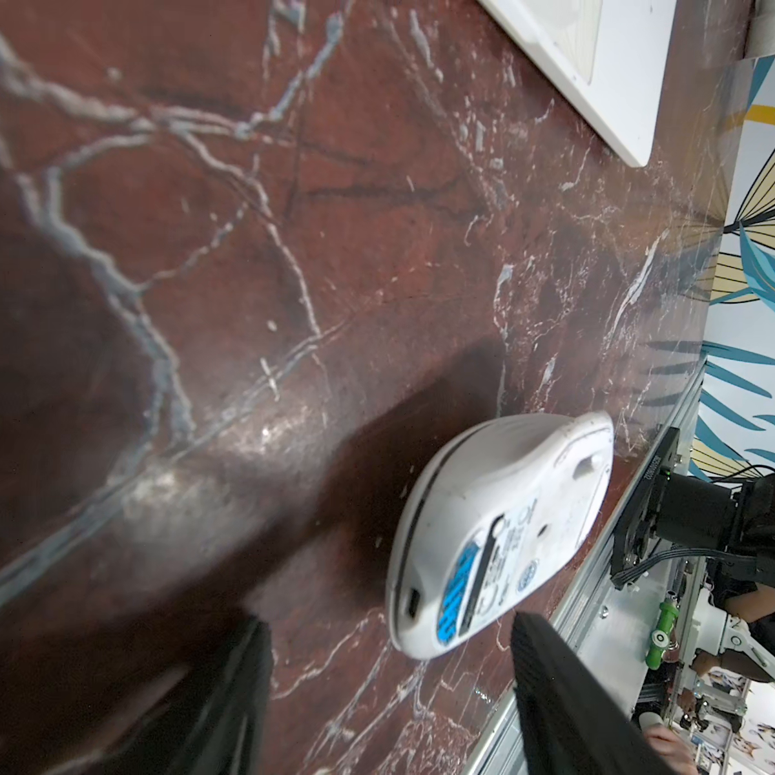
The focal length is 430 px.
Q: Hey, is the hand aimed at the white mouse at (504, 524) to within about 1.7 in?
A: Yes.
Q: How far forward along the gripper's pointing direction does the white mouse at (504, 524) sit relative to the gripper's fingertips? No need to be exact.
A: 1 in.
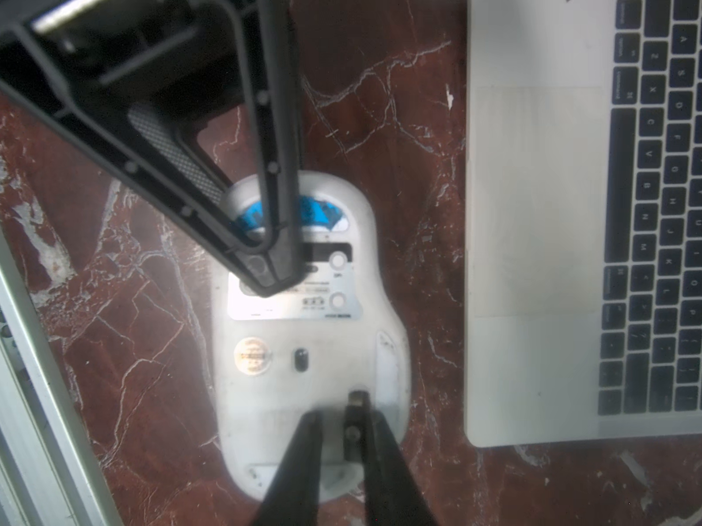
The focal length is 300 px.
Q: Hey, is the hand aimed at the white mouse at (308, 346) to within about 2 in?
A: Yes.
